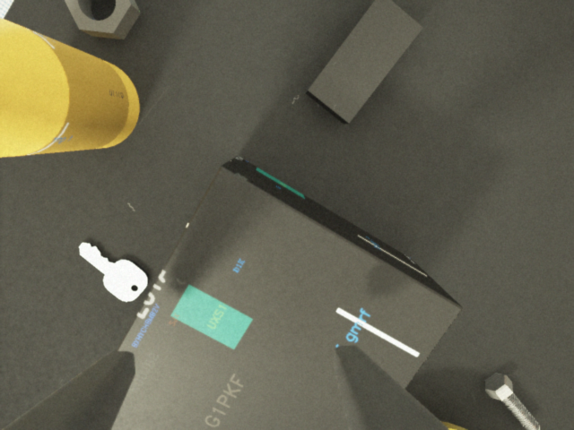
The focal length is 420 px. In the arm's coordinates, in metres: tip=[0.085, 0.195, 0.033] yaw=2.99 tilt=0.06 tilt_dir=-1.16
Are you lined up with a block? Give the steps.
Block: at (364, 59)
Spot straight below the gripper: (241, 329)
Error right in the picture ≈ 0.053 m
Error up in the picture ≈ 0.105 m
Picture right, in the arm's axes = (cos(yaw), sin(yaw)) = (cos(2.99), sin(2.99)) = (-0.989, 0.151)
Picture up, in the arm's axes = (-sin(yaw), cos(yaw)) = (-0.151, -0.989)
Move = error right × picture right + error up × picture up = 0.053 × (-0.989, 0.151) + 0.105 × (-0.151, -0.989) = (-0.068, -0.096) m
New position = tip + move = (0.085, 0.195) + (-0.068, -0.096) = (0.017, 0.099) m
Distance to move = √((-0.068)² + (-0.096)²) = 0.118 m
Lined up (within 0.02 m)? 0.118 ≥ 0.02, so no
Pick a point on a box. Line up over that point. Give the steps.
Box: at (272, 313)
Spot straight below the gripper: (241, 329)
Error right in the picture ≈ 0.012 m
Error up in the picture ≈ 0.006 m
Picture right, in the arm's axes = (cos(yaw), sin(yaw)) = (cos(2.99), sin(2.99)) = (-0.989, 0.151)
Picture up, in the arm's axes = (-sin(yaw), cos(yaw)) = (-0.151, -0.989)
Move = error right × picture right + error up × picture up = 0.012 × (-0.989, 0.151) + 0.006 × (-0.151, -0.989) = (-0.013, -0.004) m
New position = tip + move = (0.085, 0.195) + (-0.013, -0.004) = (0.072, 0.191) m
Distance to move = √((-0.013)² + (-0.004)²) = 0.014 m
Lined up to begin with (within 0.02 m)? 0.014 < 0.02, so yes
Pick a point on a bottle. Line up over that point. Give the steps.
Bottle: at (59, 97)
Spot straight below the gripper: (241, 329)
Error right in the picture ≈ -0.053 m
Error up in the picture ≈ 0.084 m
Picture right, in the arm's axes = (cos(yaw), sin(yaw)) = (cos(2.99), sin(2.99)) = (-0.989, 0.151)
Picture up, in the arm's axes = (-sin(yaw), cos(yaw)) = (-0.151, -0.989)
Move = error right × picture right + error up × picture up = -0.053 × (-0.989, 0.151) + 0.084 × (-0.151, -0.989) = (0.040, -0.091) m
New position = tip + move = (0.085, 0.195) + (0.040, -0.091) = (0.125, 0.104) m
Distance to move = √(0.040² + (-0.091)²) = 0.099 m
Lined up to begin with (within 0.02 m)? 0.099 ≥ 0.02, so no
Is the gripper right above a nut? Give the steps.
Nut: at (108, 26)
Spot straight below the gripper: (241, 329)
Error right in the picture ≈ -0.061 m
Error up in the picture ≈ 0.119 m
Picture right, in the arm's axes = (cos(yaw), sin(yaw)) = (cos(2.99), sin(2.99)) = (-0.989, 0.151)
Picture up, in the arm's axes = (-sin(yaw), cos(yaw)) = (-0.151, -0.989)
Move = error right × picture right + error up × picture up = -0.061 × (-0.989, 0.151) + 0.119 × (-0.151, -0.989) = (0.042, -0.127) m
New position = tip + move = (0.085, 0.195) + (0.042, -0.127) = (0.127, 0.068) m
Distance to move = √(0.042² + (-0.127)²) = 0.134 m
Lined up (within 0.02 m)? 0.134 ≥ 0.02, so no
